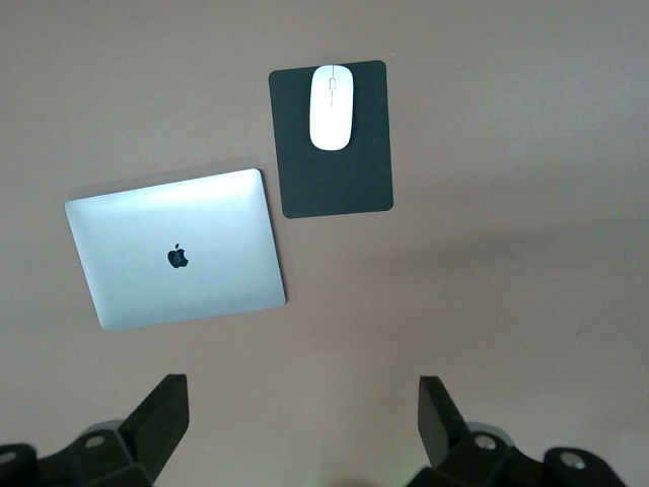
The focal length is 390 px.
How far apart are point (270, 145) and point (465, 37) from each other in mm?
309

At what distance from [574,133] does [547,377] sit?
0.381 metres

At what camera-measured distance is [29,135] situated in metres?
0.578

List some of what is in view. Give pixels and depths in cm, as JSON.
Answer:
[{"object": "mat", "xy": [340, 178], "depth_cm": 57.7}]

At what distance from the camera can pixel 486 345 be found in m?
0.623

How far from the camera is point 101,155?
58.0 centimetres

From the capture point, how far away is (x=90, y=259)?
1.989 ft

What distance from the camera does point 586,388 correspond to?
2.076 ft

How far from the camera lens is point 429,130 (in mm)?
561

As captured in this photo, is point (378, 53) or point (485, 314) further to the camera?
point (485, 314)

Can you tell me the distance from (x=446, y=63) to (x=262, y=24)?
0.261 metres

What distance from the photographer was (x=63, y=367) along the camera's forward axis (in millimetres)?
651

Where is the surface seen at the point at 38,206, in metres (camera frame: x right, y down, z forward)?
(-0.445, -0.064, 0.598)

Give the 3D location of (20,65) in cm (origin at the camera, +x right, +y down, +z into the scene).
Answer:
(-43.9, -26.1, 55.9)

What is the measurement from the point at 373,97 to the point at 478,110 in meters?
0.149

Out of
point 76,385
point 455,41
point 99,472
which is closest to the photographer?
point 99,472

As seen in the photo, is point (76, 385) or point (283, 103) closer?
point (283, 103)

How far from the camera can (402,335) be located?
2.046ft
